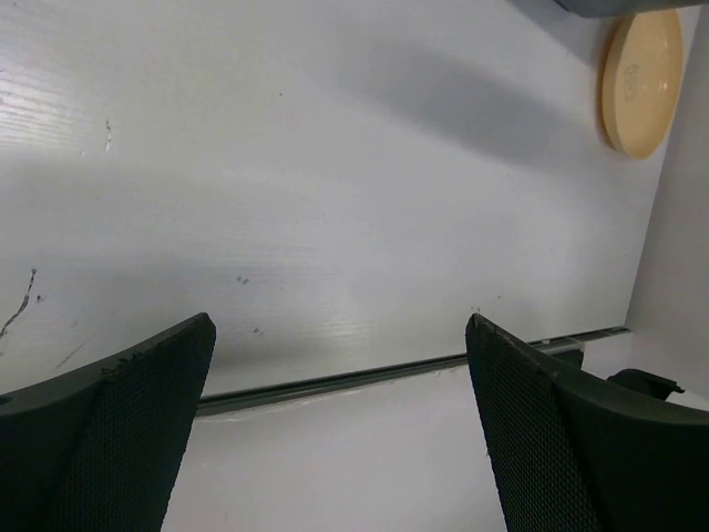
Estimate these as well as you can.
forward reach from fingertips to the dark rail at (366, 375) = 94 mm
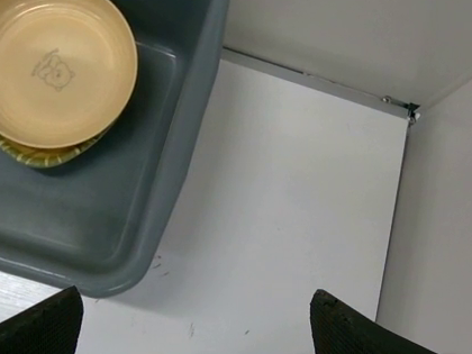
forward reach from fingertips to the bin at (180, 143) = 257 mm
